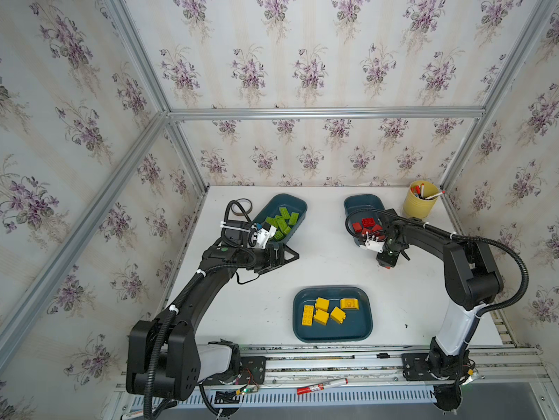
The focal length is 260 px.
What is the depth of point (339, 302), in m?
0.865
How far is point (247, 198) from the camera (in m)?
1.173
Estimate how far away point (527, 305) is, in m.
0.824
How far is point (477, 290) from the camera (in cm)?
50.9
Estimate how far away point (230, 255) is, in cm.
58.9
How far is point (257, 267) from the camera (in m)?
0.719
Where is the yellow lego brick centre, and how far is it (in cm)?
(322, 303), 85.1 cm
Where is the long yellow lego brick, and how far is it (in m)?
(308, 311), 0.847 m
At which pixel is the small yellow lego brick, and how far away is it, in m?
(321, 316), 0.822 m
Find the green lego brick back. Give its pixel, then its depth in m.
(283, 211), 1.122 m
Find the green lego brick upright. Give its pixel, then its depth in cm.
(292, 219), 109.5 cm
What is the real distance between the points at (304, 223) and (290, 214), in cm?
7.4
